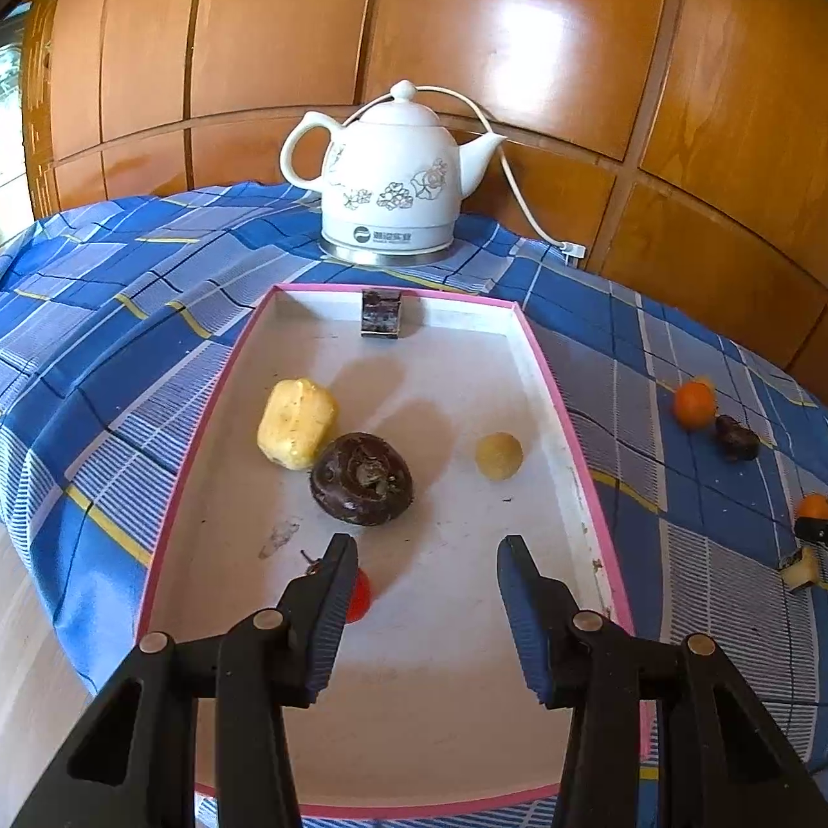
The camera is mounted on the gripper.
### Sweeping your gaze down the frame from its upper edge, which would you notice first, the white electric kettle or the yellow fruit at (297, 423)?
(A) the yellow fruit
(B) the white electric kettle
B

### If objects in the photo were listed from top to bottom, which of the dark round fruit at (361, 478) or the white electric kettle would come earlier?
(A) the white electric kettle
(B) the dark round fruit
A

